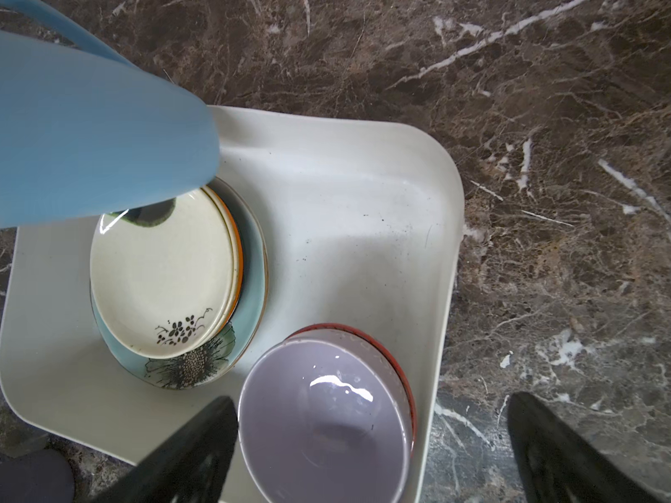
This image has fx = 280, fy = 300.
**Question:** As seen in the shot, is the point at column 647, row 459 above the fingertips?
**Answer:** No.

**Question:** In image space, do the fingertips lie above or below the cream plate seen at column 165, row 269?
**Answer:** In the 2D image, the fingertips are below the cream plate seen at column 165, row 269.

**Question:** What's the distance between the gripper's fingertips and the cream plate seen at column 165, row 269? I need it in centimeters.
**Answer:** About 25.6 cm.

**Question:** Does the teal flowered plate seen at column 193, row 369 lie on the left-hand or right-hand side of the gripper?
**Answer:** Left, no doubt.

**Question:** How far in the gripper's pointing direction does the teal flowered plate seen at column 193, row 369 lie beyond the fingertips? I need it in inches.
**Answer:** 5.1 in forward.

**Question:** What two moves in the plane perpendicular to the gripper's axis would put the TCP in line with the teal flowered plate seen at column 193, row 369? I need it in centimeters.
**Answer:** It's 16.8 cm left and 12.8 cm down.

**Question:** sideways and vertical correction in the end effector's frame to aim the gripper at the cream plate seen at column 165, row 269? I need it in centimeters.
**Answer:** Shift 19.0 cm left and 4.6 cm down.

